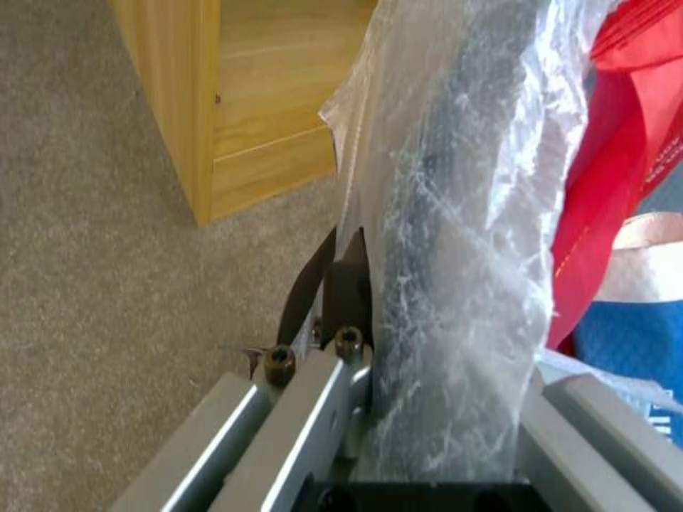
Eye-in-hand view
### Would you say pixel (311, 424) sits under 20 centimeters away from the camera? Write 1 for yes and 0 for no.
1

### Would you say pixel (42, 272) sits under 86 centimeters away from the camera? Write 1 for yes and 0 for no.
1

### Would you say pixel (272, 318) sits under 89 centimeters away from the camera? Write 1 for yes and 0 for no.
1

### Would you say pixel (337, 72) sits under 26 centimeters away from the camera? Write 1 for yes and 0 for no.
0

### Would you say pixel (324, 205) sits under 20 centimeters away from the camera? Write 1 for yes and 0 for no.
0

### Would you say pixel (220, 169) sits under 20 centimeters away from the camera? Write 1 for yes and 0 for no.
0

